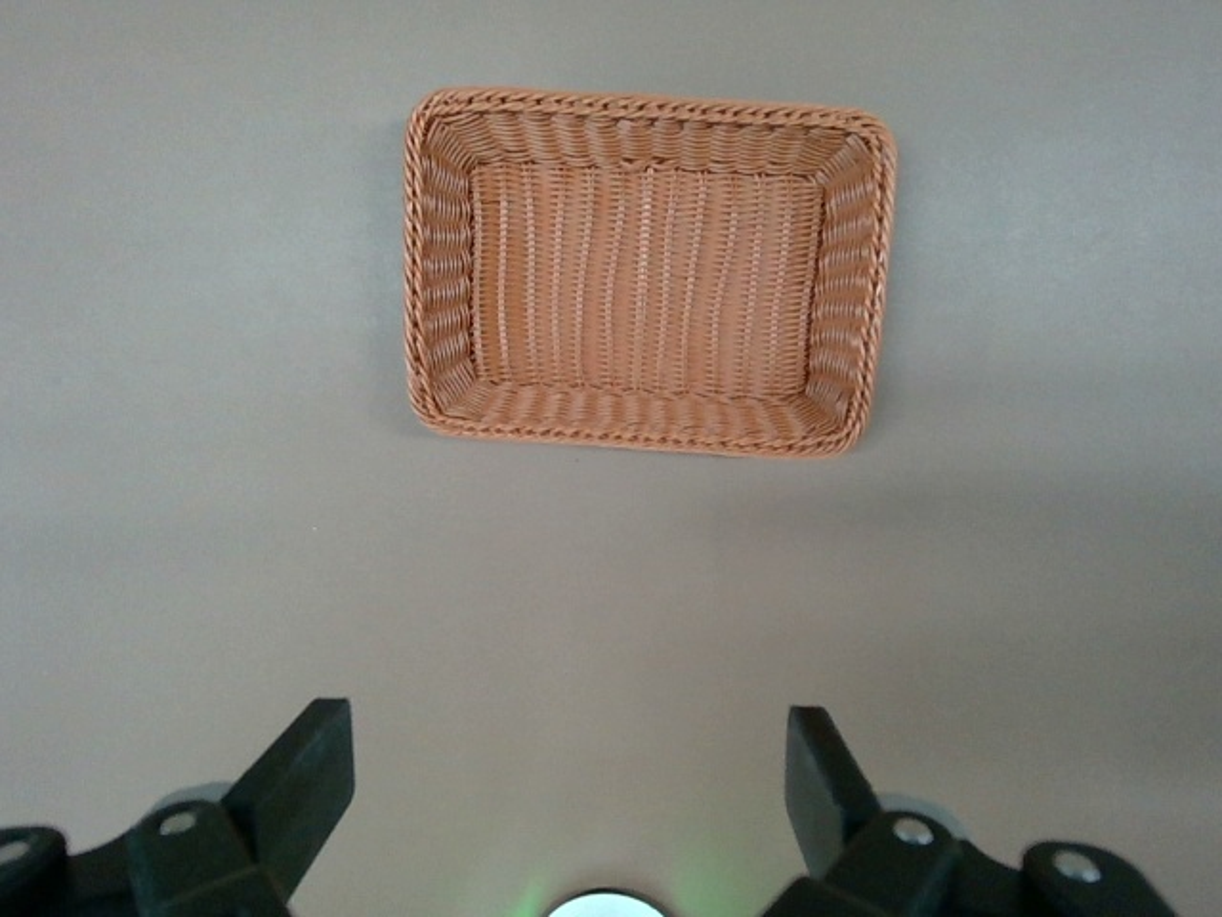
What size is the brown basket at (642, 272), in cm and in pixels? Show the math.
True size ≈ 34.4 cm
Edge pixels: (404, 258), (883, 286)
Apparent size = √((883 - 404)² + (286 - 258)²) = 480 px
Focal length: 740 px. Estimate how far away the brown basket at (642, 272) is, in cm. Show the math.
Depth = focal length · true size / apparent size = 740 · 34.4 / 480 = 53.0 cm
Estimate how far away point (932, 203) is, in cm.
57.1
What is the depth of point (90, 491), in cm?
63.9
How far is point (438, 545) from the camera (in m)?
0.641
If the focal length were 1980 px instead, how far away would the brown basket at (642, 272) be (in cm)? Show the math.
Depth = focal length · true size / apparent size = 1980 · 34.4 / 480 = 141.9 cm
